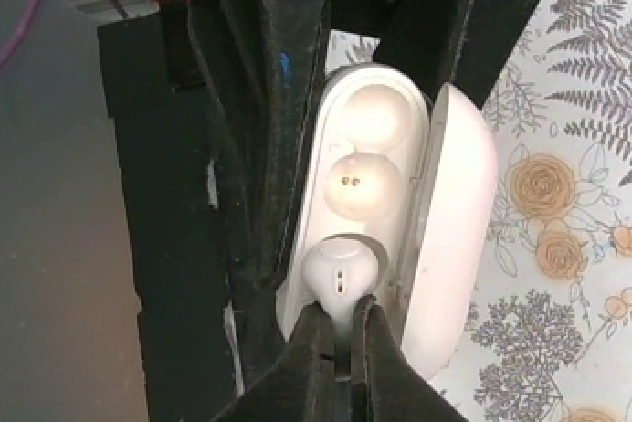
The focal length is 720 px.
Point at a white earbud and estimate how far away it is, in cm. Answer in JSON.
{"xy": [342, 265], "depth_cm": 14.1}
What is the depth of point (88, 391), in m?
0.42
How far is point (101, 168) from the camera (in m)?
0.44
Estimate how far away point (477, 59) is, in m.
0.15
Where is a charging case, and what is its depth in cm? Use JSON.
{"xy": [419, 211], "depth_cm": 13.9}
